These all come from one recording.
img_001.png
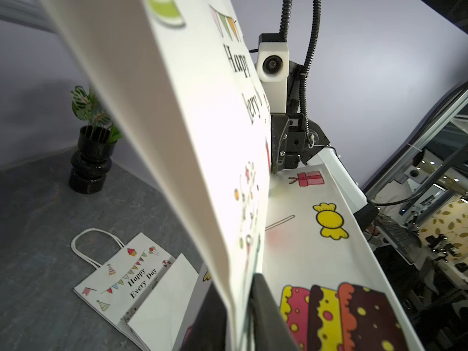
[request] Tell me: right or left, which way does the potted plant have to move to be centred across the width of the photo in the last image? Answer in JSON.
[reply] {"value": "right"}
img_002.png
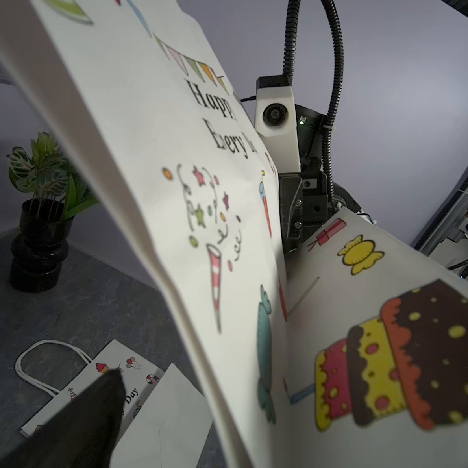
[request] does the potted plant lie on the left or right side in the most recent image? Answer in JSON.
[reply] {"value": "left"}
